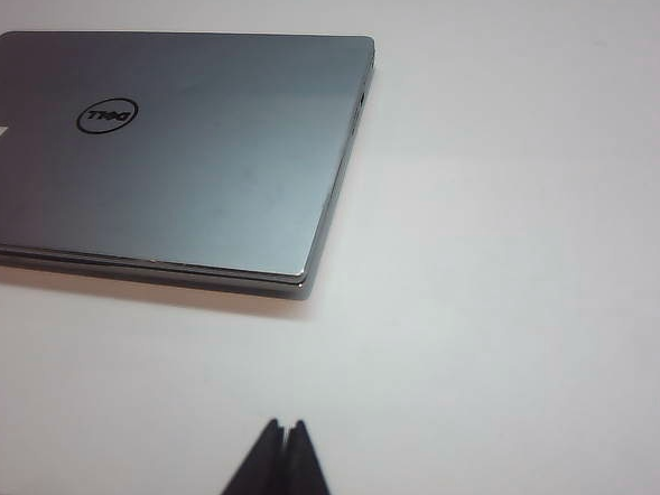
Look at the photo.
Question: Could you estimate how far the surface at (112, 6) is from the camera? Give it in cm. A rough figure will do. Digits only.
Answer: 51

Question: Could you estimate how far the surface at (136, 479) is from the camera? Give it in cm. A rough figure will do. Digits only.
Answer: 20

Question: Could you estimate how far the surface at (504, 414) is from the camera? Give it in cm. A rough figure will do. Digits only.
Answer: 21

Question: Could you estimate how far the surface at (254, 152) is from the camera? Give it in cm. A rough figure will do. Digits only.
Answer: 30

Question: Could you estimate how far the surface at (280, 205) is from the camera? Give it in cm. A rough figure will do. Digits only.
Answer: 27

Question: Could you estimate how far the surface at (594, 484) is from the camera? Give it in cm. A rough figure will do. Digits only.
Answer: 19

